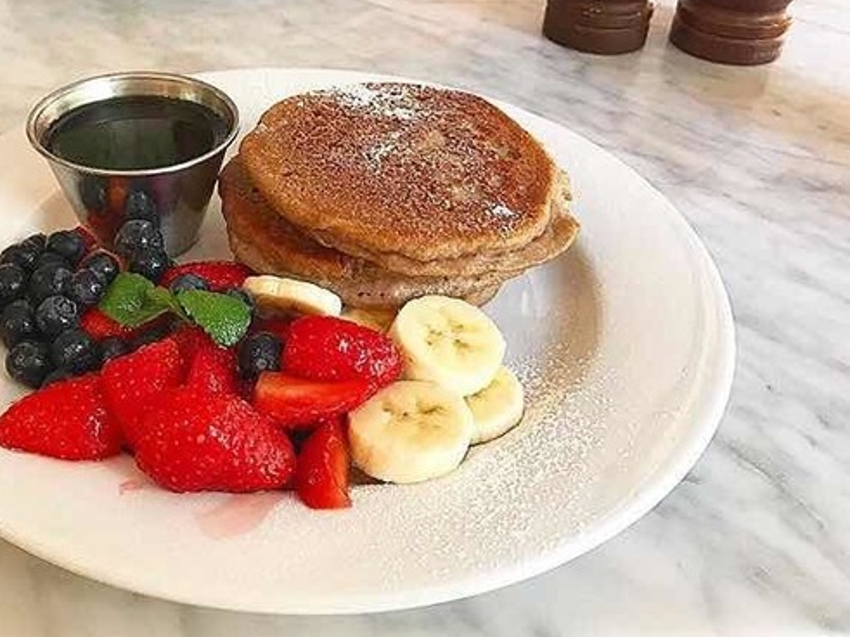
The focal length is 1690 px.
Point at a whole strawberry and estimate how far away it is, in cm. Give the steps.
Location: (212, 445)
Opposite edges: (141, 431), (295, 461)
Size in pixels = √((295 - 141)² + (461 - 431)²) = 157 px
Real size ≈ 4.5 cm
Distance from the camera = focal length · real size / size in pixels = 1690 · 4.5 / 157 = 48.4 cm
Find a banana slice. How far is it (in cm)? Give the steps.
Location: (411, 433)
Opposite edges: (350, 443), (471, 421)
Size in pixels = √((471 - 350)² + (443 - 421)²) = 123 px
Real size ≈ 3.7 cm
Distance from the camera = focal length · real size / size in pixels = 1690 · 3.7 / 123 = 50.8 cm
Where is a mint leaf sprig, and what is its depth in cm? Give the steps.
Location: (182, 305)
Opposite edges: (104, 295), (248, 322)
Size in pixels = √((248 - 104)² + (322 - 295)²) = 147 px
Real size ≈ 4.6 cm
Distance from the camera = focal length · real size / size in pixels = 1690 · 4.6 / 147 = 52.9 cm
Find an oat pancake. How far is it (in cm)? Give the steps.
Location: (404, 173)
Opposite edges: (241, 149), (563, 191)
Size in pixels = √((563 - 241)² + (191 - 149)²) = 325 px
Real size ≈ 11.4 cm
Distance from the camera = focal length · real size / size in pixels = 1690 · 11.4 / 325 = 59.3 cm
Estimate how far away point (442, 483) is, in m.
0.50
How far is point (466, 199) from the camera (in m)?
0.58
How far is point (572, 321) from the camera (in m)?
0.59
